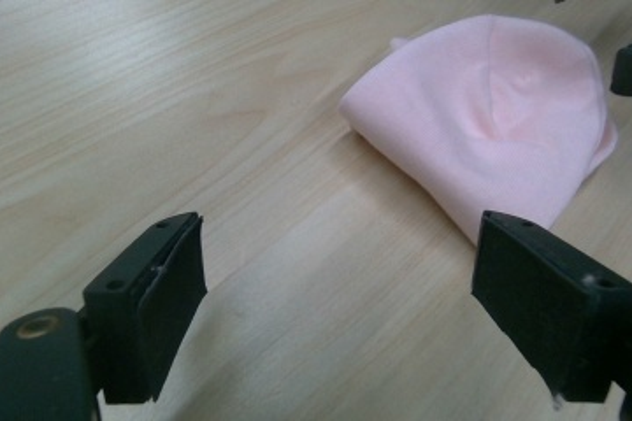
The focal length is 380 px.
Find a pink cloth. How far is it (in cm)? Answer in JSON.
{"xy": [478, 106], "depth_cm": 14.6}
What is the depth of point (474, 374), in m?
0.117
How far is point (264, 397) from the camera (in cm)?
10.9
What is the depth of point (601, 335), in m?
0.060
